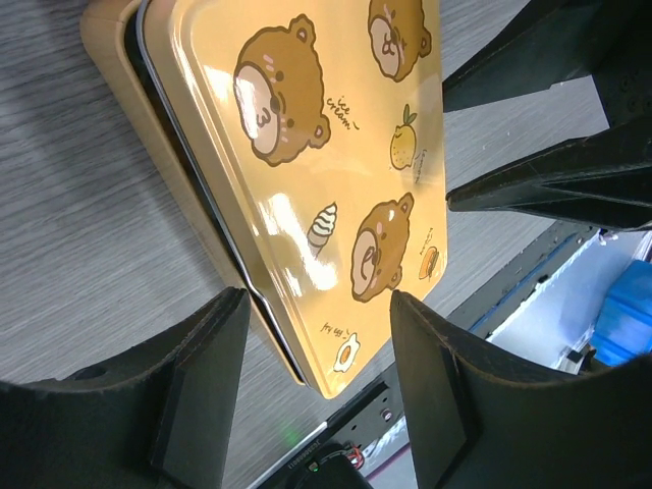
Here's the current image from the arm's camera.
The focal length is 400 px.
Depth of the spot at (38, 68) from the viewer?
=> 13.2 cm
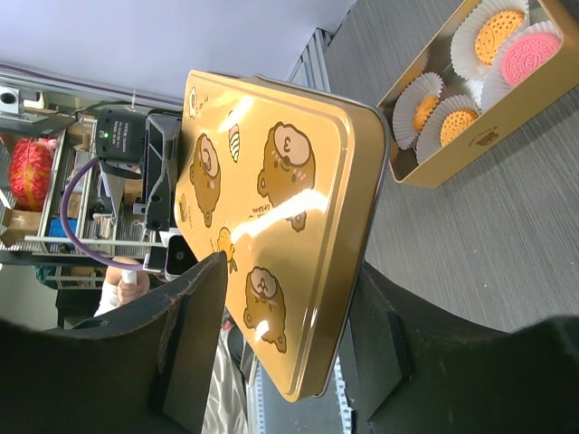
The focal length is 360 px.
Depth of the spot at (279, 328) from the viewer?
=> 13.7 cm
